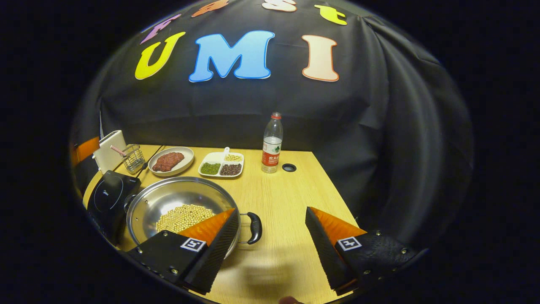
Operator: Find a pale wooden counter. Give the pixel, then the depth in mm. Not visible? Then just say 'N/A'.
Robot: (287, 198), 361 mm
Operator: Where in the image do you see a red label, and how far from the camera (in mm)? Not visible? Then just say 'N/A'.
Robot: (271, 160), 441 mm
